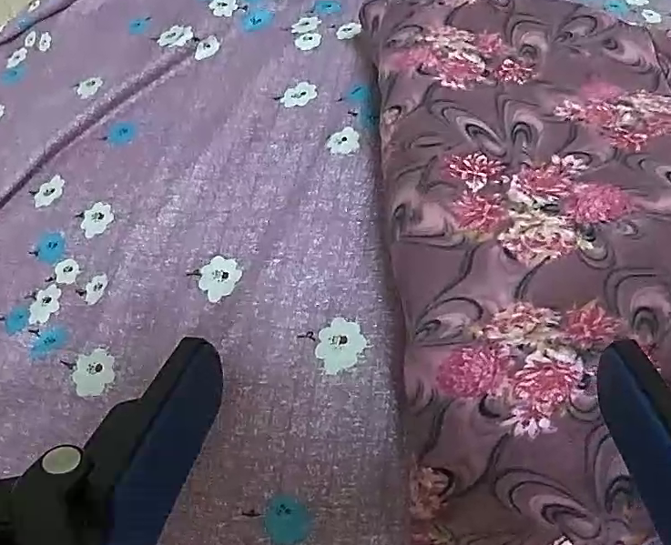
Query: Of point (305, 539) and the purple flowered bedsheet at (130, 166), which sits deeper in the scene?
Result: The purple flowered bedsheet at (130, 166)
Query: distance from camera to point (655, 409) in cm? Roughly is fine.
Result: 9 centimeters
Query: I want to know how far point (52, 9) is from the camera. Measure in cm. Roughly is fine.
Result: 46 centimeters
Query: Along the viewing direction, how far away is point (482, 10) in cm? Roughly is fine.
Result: 30 centimeters
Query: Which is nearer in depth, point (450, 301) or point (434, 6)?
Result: Point (450, 301)
